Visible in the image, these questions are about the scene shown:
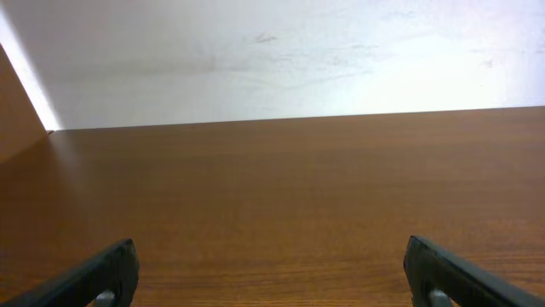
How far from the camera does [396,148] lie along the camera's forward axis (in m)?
0.48

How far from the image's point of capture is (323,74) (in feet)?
1.90

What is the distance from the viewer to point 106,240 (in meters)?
0.34

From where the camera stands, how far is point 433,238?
30.7 cm

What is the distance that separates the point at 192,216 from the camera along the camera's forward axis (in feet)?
1.20

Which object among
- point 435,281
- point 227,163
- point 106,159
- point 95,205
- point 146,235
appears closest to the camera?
point 435,281

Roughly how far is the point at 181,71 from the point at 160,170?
23.2 cm

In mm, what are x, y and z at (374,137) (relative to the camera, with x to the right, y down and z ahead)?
(190, -31, 520)

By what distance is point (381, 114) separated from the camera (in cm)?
60.8

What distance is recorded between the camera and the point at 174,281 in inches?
11.03

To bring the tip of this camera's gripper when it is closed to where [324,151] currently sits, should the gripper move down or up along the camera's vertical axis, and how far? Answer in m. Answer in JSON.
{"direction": "up", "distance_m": 0.038}

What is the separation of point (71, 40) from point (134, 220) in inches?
17.21

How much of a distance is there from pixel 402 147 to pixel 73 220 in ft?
1.71

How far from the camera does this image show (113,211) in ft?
1.25

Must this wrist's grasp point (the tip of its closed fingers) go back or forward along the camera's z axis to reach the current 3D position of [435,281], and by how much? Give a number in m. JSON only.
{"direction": "back", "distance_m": 0.018}

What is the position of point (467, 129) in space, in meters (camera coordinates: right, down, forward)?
(0.372, -0.048, 0.526)

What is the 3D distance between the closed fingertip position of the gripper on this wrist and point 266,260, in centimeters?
21.7

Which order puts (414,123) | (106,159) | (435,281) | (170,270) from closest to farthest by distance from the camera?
(435,281), (170,270), (106,159), (414,123)

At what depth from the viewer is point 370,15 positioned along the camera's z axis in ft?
1.70

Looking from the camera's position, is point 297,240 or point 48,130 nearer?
point 297,240

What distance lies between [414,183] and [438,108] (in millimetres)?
305

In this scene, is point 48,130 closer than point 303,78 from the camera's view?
No

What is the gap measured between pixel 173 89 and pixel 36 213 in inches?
13.07

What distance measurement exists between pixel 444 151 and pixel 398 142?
0.240ft

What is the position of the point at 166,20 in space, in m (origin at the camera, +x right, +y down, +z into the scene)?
(-0.207, -0.259, 0.534)

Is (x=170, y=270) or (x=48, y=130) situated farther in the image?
(x=48, y=130)

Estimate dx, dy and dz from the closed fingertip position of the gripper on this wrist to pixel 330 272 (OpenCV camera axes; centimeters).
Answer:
(5.9, 8.6, 18.3)
